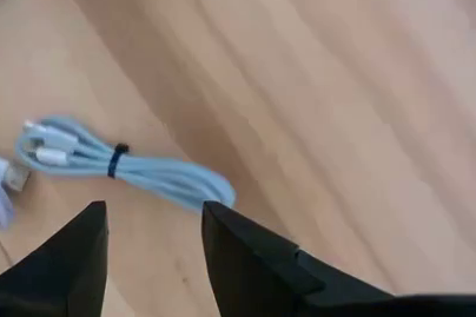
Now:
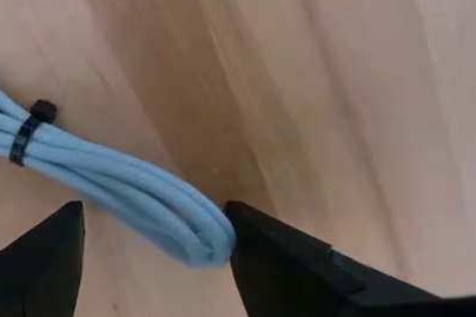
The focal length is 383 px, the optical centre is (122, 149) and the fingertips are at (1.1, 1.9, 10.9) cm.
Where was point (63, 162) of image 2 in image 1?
[136, 170]
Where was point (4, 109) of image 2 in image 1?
[102, 149]
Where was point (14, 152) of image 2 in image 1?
[110, 171]
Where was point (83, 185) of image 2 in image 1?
[149, 181]
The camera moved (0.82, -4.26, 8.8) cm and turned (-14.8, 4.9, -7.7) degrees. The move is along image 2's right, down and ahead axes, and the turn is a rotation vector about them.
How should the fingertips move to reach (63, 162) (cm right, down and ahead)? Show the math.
Match in image 1: (136, 170)
Lens distortion: small
Corrected for the turn = (136, 170) rotated by (14.8, -4.9, 7.7) degrees = (107, 70)
Shift in y = 70 - 162 = -92 px
Pixels from centre = 70 - 149 = -79 px
Depth = (focal length * move down - pixels from centre * move ahead) / shift = (383 * (-4.26) - (-79) * 8.8) / (-92) = (-1631.58 - (-695.2)) / (-92) = -936.38 / (-92) = 10.2 cm
Right of the camera = (x - centre x) * depth / focal length = (63 - 122) * 10.2 / 383 = -1.6 cm
Down from the camera = (y - centre y) * depth / focal length = (162 - 149) * 10.2 / 383 = 0.3 cm
Offset = (right, down, depth) - fingertips = (-1.6, 0.3, 10.2) - (1.1, 1.9, 10.9) = (-2.7, -1.6, -0.7) cm
If I closed now, would that point be between the fingertips? maybe
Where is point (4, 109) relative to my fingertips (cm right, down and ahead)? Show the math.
Match in image 1: (102, 149)
Lens distortion: small
Corrected for the turn = (102, 149) rotated by (14.8, -4.9, 7.7) degrees = (75, 42)
Shift in x = 75 - 4 = 71 px
Pixels from centre = 75 - 122 = -47 px
Depth = (focal length * move right - pixels from centre * move ahead) / shift = (383 * 0.82 - (-47) * 8.8) / 71 = (314.06 - (-413.6)) / 71 = 727.66 / 71 = 10.2 cm
Right of the camera = (x - centre x) * depth / focal length = (4 - 122) * 10.2 / 383 = -3.1 cm
Down from the camera = (y - centre y) * depth / focal length = (109 - 149) * 10.2 / 383 = -1.1 cm
Offset = (right, down, depth) - fingertips = (-3.1, -1.1, 10.2) - (1.1, 1.9, 10.9) = (-4.2, -3.0, -0.7) cm
If I closed now, would that point be between the fingertips? no
